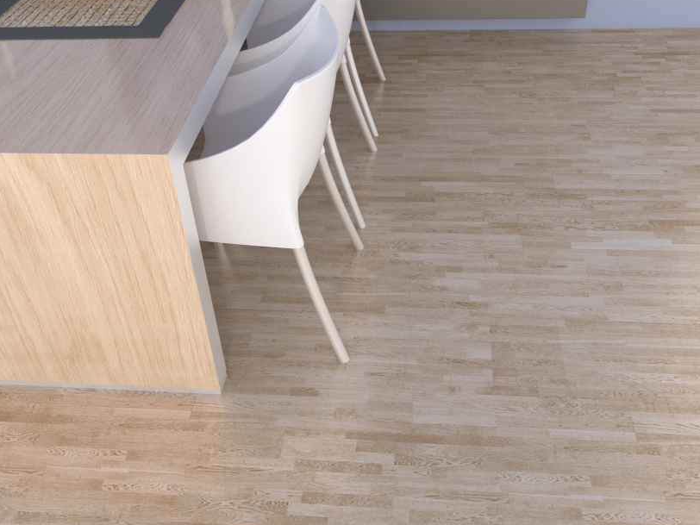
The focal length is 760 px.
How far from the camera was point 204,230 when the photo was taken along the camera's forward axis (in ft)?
6.02

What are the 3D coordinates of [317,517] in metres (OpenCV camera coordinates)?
(-0.07, 0.56, 1.69)

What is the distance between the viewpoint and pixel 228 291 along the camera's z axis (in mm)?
2278

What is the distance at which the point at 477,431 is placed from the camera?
184 centimetres

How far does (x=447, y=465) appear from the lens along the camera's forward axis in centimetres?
177

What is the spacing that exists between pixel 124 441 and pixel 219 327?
1.40 feet

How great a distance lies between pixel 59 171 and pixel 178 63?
1.47 ft

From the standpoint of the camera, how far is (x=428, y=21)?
3684 millimetres

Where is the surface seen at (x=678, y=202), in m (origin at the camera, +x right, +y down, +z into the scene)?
(1.08, -0.20, 2.52)

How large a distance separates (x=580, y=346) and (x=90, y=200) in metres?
1.29

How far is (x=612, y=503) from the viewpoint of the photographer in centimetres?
168

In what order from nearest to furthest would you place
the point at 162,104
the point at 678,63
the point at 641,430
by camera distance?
1. the point at 162,104
2. the point at 641,430
3. the point at 678,63

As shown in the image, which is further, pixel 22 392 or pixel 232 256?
pixel 232 256

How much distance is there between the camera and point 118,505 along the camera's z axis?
5.68 feet

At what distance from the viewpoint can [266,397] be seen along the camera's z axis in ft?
6.41

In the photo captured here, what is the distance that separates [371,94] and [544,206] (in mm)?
1018

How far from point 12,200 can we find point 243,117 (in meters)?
0.71

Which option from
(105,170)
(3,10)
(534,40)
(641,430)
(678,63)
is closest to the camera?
(105,170)

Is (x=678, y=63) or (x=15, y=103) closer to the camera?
(x=15, y=103)

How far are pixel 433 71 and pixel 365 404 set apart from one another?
1.90 meters

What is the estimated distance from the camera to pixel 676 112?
2976mm

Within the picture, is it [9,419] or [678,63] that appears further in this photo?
[678,63]

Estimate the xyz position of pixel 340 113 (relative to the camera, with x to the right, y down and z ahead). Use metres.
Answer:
(-0.04, -0.61, 3.10)
